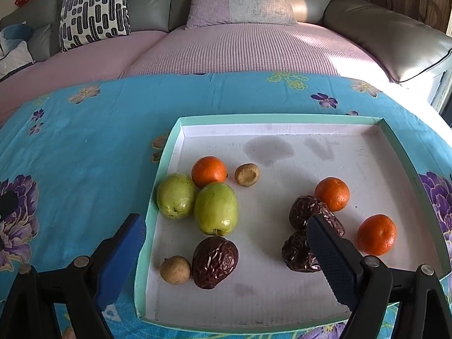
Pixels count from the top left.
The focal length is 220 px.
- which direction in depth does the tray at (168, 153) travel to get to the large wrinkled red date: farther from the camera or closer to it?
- Closer
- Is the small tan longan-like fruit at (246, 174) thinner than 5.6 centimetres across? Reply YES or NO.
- YES
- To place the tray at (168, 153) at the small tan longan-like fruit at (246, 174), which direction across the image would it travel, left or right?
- Right
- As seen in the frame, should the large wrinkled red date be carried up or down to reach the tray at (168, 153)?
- Up
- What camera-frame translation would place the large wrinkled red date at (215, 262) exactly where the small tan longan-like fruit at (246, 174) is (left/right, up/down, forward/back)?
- Right by 2.9 centimetres; up by 6.2 centimetres; forward by 6.6 centimetres
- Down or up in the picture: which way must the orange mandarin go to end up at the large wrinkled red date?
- Down
